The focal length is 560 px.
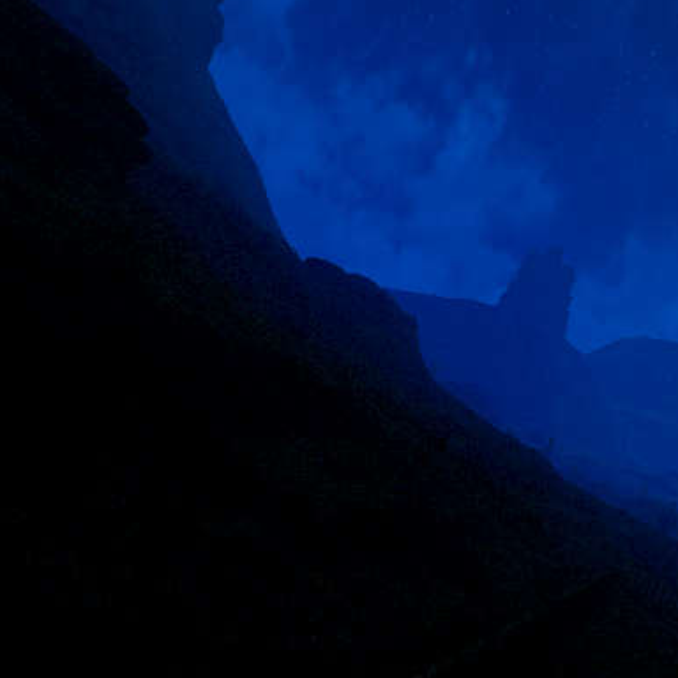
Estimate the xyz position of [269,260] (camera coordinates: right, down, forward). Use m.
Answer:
(-4.25, -4.64, 35.16)

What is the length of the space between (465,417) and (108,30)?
40413 mm

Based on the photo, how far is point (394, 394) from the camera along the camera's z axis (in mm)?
29277

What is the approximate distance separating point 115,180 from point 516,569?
1489 centimetres

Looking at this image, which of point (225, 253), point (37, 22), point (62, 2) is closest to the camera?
point (37, 22)

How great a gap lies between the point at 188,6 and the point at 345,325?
48695 mm

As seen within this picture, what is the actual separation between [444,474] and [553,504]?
12488mm

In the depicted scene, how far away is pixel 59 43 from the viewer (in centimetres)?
1615

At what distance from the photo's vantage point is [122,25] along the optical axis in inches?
1904

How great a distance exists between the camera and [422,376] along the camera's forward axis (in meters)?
41.9

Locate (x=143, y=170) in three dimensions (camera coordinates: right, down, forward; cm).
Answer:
(-962, -817, 2886)

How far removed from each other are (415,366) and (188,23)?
1983 inches

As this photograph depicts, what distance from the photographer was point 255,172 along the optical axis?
7097 centimetres

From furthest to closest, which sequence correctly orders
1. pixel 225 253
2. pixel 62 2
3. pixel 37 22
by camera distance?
pixel 62 2 → pixel 225 253 → pixel 37 22

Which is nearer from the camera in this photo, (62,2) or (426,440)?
(426,440)

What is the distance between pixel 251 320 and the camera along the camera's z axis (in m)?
14.7

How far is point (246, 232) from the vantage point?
35.9 metres

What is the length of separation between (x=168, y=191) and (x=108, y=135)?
43.6 feet

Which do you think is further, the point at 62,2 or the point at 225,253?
the point at 62,2

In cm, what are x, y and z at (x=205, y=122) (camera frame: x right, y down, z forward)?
(-1292, -2066, 5722)

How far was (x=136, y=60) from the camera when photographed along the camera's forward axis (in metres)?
49.5

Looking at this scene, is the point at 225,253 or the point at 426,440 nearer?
the point at 426,440

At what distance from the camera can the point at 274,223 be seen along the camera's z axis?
66294 millimetres
